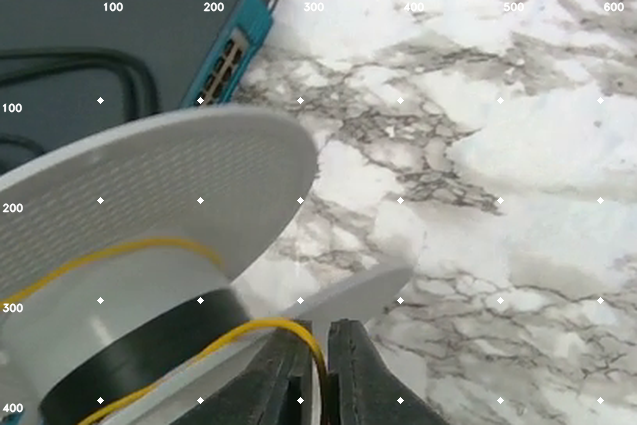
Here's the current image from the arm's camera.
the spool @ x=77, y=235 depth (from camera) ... 18.0 cm.
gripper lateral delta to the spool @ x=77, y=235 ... Left: 7.3 cm.
